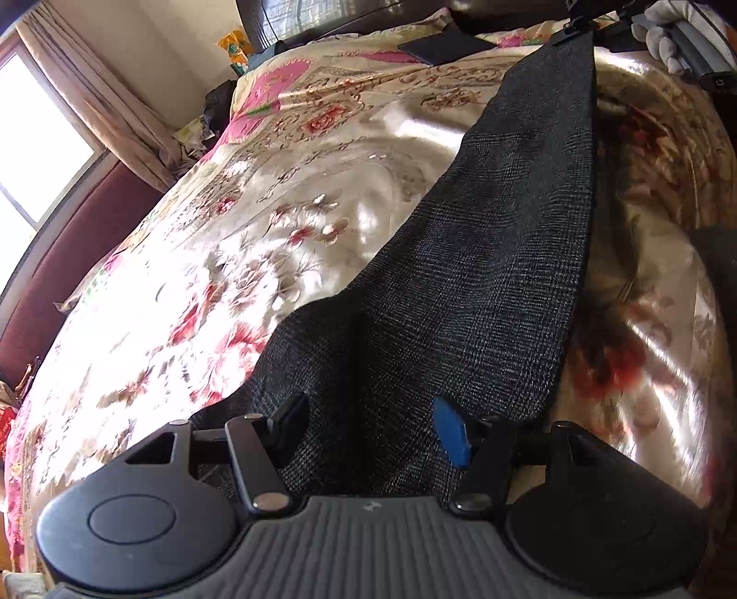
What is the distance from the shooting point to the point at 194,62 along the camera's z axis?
1574 mm

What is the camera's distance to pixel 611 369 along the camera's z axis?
0.142m

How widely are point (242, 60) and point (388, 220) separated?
5.508 feet

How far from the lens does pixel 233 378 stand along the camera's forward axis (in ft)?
0.903

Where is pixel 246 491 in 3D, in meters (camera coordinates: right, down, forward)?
(-0.026, 0.036, 0.062)

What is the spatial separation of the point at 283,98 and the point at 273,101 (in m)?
0.046

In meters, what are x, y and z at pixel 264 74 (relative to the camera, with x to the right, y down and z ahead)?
(-0.339, -0.777, 0.847)

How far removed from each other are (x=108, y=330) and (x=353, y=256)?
1.830ft

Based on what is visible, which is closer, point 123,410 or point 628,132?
point 628,132

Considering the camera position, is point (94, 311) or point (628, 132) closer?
point (628, 132)

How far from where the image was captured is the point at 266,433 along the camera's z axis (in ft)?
0.323

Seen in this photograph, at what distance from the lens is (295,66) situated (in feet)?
2.494

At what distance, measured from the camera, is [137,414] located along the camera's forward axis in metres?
0.320

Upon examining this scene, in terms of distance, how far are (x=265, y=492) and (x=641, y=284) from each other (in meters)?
0.202

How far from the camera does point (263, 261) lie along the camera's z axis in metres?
0.374

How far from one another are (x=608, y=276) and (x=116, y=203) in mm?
2266

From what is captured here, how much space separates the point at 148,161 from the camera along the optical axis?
5.272 feet

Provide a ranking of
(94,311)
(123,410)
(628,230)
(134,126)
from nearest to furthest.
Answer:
(628,230) < (123,410) < (94,311) < (134,126)

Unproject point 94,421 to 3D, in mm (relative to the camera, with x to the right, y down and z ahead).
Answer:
(-404, 148, 364)

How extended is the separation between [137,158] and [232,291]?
6.424 ft

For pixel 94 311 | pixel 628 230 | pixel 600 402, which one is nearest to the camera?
pixel 600 402

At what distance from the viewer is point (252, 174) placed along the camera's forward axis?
2.015ft

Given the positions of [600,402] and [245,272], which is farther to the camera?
[245,272]
